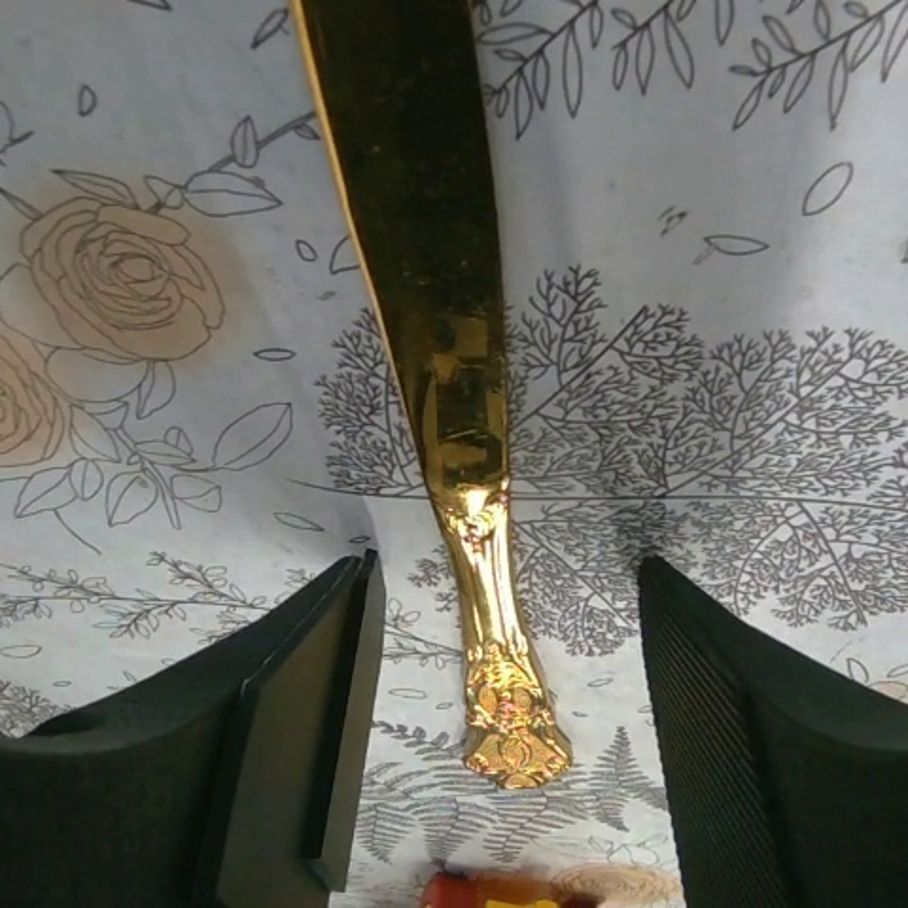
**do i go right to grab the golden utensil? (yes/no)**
no

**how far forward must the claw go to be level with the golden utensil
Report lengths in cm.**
0.9

